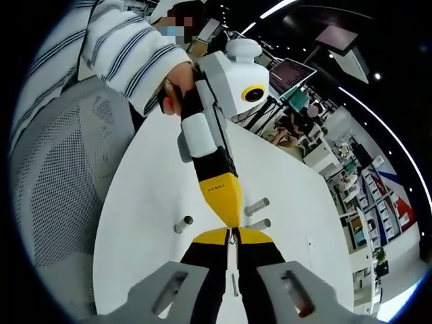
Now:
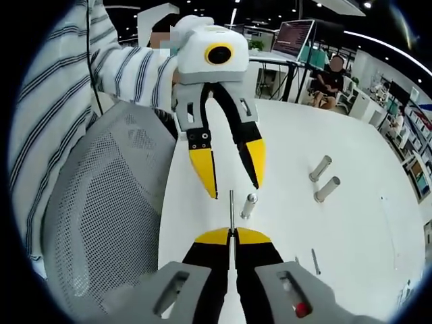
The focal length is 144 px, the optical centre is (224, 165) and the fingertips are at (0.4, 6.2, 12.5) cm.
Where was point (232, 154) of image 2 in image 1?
[188, 171]
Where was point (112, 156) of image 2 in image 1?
[72, 129]
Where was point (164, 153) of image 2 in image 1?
[120, 141]
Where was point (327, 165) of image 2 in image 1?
[264, 206]
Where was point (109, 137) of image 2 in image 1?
[76, 108]
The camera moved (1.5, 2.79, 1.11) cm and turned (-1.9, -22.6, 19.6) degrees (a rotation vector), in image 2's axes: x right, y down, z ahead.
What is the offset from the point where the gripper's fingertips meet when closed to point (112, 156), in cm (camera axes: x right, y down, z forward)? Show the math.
In image 1: (72, 129)
Lens distortion: too large to triangulate
Estimated depth ≈ 18.8 cm
Right of the camera ≈ -19.1 cm
Down from the camera ≈ -1.5 cm
Offset = (right, down, depth) - fingertips = (-19.1, -1.5, 18.8) - (0.4, 6.2, 12.5) = (-19.5, -7.7, 6.3) cm
Between the fingers? no
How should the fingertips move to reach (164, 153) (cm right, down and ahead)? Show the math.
In image 1: (120, 141)
Lens distortion: too large to triangulate
Estimated depth ≈ 30.3 cm
Right of the camera ≈ -13.6 cm
Down from the camera ≈ -2.7 cm
Offset = (right, down, depth) - fingertips = (-13.6, -2.7, 30.3) - (0.4, 6.2, 12.5) = (-14.0, -8.9, 17.8) cm
Between the fingers? no
